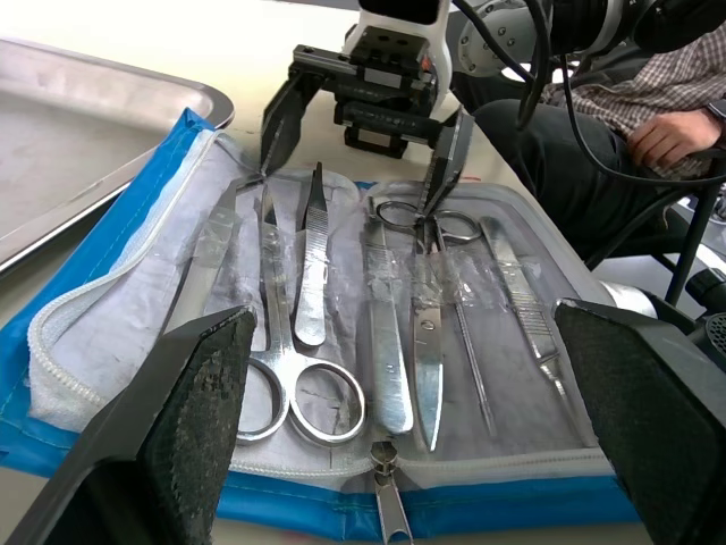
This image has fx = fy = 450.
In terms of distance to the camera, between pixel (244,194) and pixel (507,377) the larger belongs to pixel (244,194).
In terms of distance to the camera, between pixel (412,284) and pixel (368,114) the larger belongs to pixel (368,114).
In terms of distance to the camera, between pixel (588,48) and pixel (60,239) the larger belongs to pixel (588,48).
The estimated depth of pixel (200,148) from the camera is 198 mm.
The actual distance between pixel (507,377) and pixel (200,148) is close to 158 mm.
